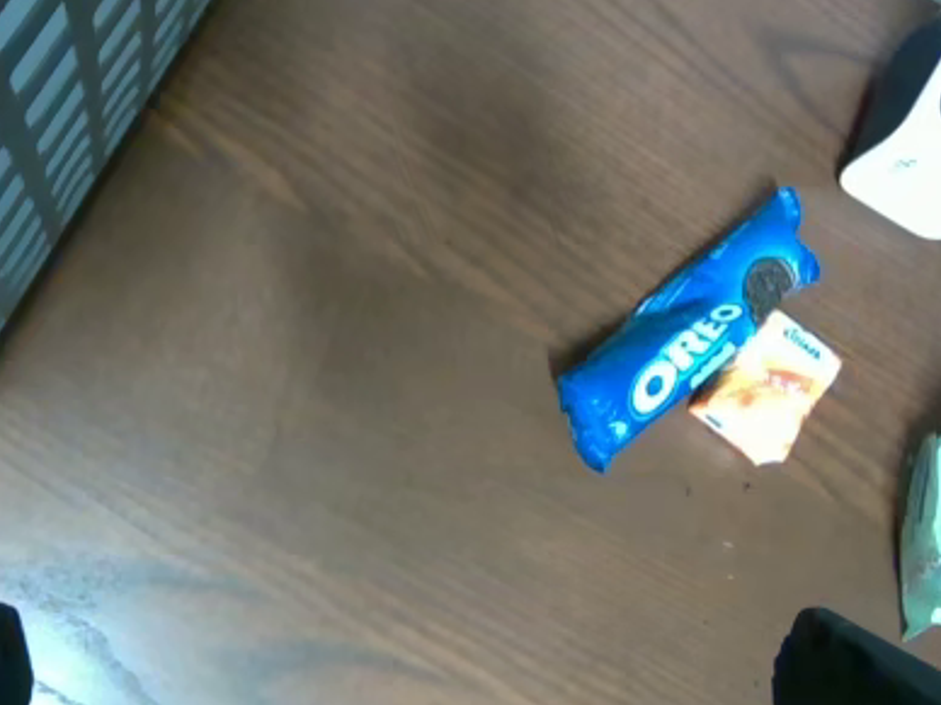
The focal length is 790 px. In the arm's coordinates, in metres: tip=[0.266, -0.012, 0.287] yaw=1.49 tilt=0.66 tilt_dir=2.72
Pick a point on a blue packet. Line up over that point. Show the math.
Blue packet: pixel (692, 323)
Going straight down, the gripper lands at: (239, 535)
Error right in the picture ≈ 0.225 m
Error up in the picture ≈ 0.112 m
Picture right, in the arm's axes = (cos(yaw), sin(yaw)) = (cos(1.49), sin(1.49)) = (0.081, 0.997)
Picture up, in the arm's axes = (-sin(yaw), cos(yaw)) = (-0.997, 0.081)
Move = error right × picture right + error up × picture up = 0.225 × (0.081, 0.997) + 0.112 × (-0.997, 0.081) = (-0.093, 0.233) m
Target = tip + move = (0.266, -0.012) + (-0.093, 0.233) = (0.173, 0.221) m
Length of the move = √((-0.093)² + 0.233²) = 0.251 m
Lined up before moving (within 0.02 m)? 0.251 ≥ 0.02, so no
